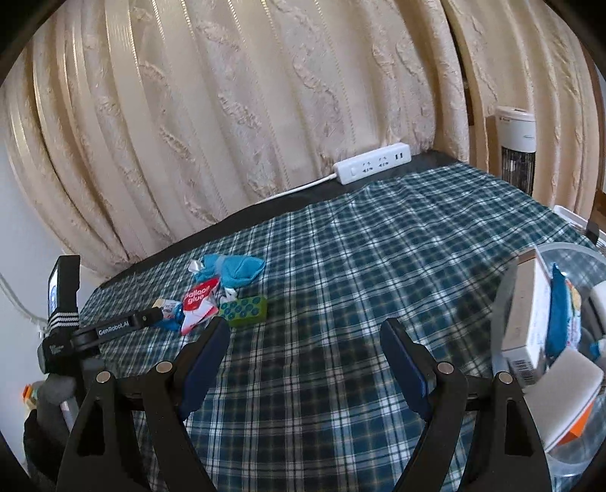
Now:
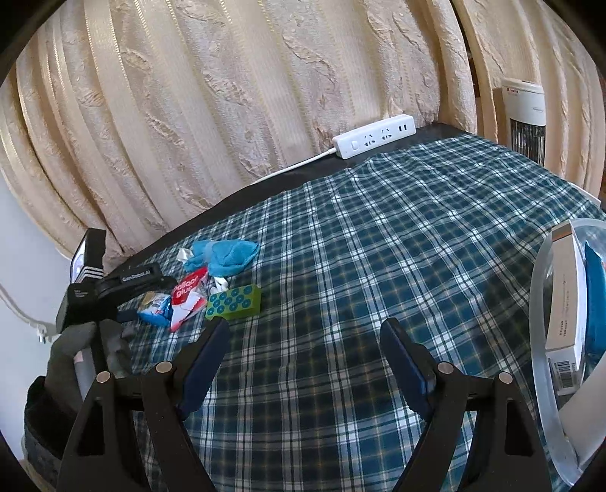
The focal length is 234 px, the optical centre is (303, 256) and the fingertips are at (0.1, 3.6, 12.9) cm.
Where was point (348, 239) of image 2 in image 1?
[344, 260]
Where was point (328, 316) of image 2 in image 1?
[325, 323]
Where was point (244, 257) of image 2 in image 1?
[252, 271]
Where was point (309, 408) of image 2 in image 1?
[309, 398]
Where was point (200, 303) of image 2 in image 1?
[212, 310]
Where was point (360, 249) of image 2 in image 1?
[354, 269]
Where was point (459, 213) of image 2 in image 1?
[442, 239]
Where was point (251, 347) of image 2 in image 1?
[258, 349]
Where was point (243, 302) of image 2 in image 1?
[252, 310]
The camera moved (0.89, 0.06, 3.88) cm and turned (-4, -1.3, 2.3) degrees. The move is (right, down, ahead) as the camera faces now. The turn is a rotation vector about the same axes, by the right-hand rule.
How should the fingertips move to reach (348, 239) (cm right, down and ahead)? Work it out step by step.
Match in image 1: (344, 260)
Lens distortion: small
Without the rotation = (344, 260) rotated by (4, 1.3, -2.3) degrees = (349, 242)
Disparity in y = 242 - 239 = 3 px, too small to triangulate
Depth ≈ 24.8 cm
Right of the camera = (x - centre x) · depth / focal length = (348 - 303) · 24.8 / 234 = 4.8 cm
Down from the camera = (y - centre y) · depth / focal length = (239 - 256) · 24.8 / 234 = -1.8 cm
From the fingertips = (right, down, depth) - fingertips = (4.8, -1.8, 24.8) - (0.1, 3.6, 12.9) = (4.7, -5.4, 11.9) cm
Between the fingers? no
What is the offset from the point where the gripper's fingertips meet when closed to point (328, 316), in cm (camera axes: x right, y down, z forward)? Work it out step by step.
Match in image 1: (325, 323)
Lens distortion: too large to triangulate
Depth ≈ 18.7 cm
Right of the camera = (x - centre x) · depth / focal length = (328 - 303) · 18.7 / 234 = 2.0 cm
Down from the camera = (y - centre y) · depth / focal length = (316 - 256) · 18.7 / 234 = 4.8 cm
From the fingertips = (right, down, depth) - fingertips = (2.0, 4.8, 18.7) - (0.1, 3.6, 12.9) = (1.9, 1.2, 5.8) cm
Between the fingers? no
